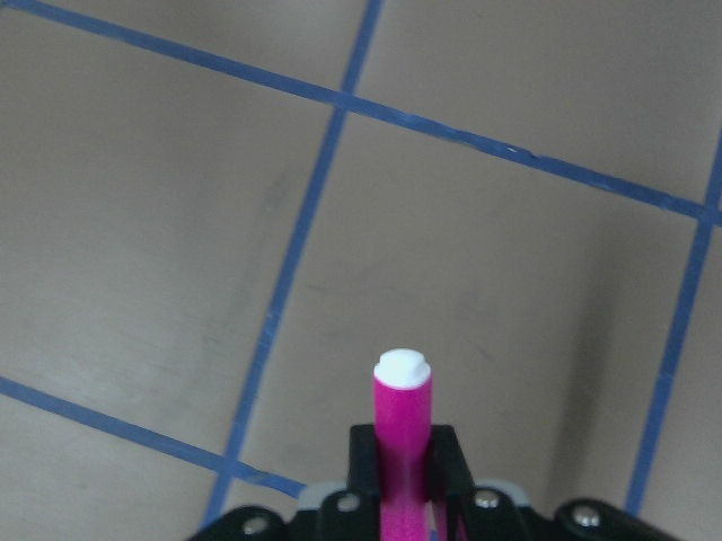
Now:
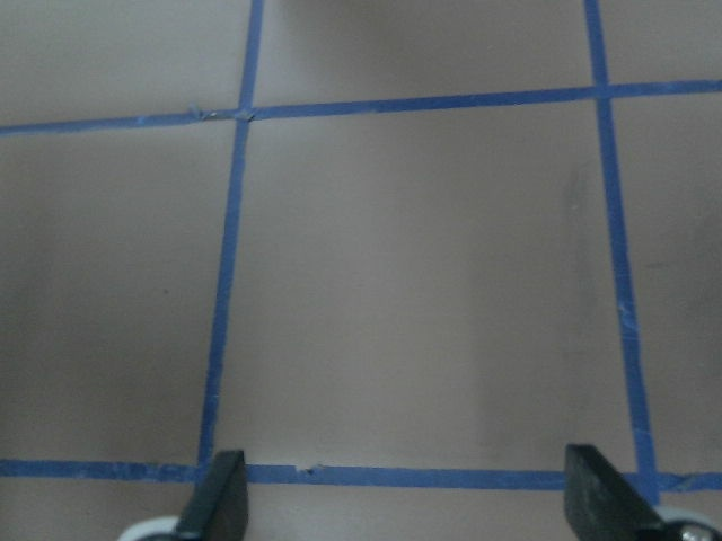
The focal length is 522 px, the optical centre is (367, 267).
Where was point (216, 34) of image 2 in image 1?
out of view
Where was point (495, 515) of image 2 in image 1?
[95, 454]
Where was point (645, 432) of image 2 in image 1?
[242, 425]
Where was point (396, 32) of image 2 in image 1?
out of view
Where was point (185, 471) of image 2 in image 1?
out of view
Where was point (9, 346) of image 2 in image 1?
out of view
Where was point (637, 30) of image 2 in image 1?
[408, 45]
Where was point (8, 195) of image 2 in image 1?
out of view
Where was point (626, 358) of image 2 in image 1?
[253, 361]
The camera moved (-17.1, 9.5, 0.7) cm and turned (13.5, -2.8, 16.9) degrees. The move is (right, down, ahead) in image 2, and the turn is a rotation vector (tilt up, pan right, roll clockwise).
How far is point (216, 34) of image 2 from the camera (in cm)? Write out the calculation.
Match in image 1: out of view, so can't triangulate
Depth ≈ 39.4 cm
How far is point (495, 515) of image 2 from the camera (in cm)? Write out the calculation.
Match in image 1: (95, 454)
Lens distortion: small
With the camera's turn undone = (95, 454) rotated by (-13.5, 2.8, -16.9) degrees = (183, 681)
Shift in x = 183 − 495 = -312 px
Pixels from centre = 183 − 367 = -184 px
Depth = (focal length × move right − pixels from centre × move ahead) ÷ shift = (522 × (-17.1) − (-184) × 0.7) ÷ (-312) = (-8926.2 − (-128.8)) ÷ (-312) = -8797.4 ÷ (-312) = 28.2 cm
